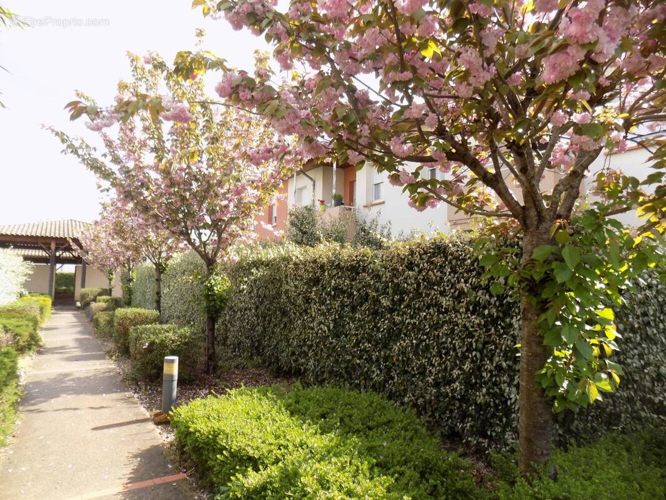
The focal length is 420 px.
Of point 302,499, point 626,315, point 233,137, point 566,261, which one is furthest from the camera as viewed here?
point 233,137

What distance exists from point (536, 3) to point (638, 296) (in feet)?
10.1

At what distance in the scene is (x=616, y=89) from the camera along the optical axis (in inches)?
111

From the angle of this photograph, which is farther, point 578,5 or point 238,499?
point 238,499

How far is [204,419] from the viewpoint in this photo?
3.90 meters

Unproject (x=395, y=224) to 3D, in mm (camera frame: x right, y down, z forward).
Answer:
(1882, -766, 12844)

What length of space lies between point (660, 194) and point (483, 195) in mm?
1232

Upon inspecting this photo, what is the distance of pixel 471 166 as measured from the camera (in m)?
2.72

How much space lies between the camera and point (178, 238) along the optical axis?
788cm

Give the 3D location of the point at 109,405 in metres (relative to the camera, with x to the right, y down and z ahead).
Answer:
(-3.31, 2.31, 6.28)

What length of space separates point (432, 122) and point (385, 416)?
8.53 feet

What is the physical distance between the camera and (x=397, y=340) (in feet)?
16.6

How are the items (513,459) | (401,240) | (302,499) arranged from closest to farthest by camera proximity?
(302,499)
(513,459)
(401,240)

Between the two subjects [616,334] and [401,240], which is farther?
[401,240]

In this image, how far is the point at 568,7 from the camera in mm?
2295

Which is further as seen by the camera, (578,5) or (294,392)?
(294,392)

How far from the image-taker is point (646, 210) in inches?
100

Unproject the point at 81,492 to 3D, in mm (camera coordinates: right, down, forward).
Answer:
(-2196, 2114, 3705)

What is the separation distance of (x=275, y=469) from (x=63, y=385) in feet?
21.0

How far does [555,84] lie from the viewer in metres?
2.05

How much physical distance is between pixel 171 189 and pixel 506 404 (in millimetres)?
6103

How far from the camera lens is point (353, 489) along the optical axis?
99.0 inches

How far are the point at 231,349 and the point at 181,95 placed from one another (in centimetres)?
535
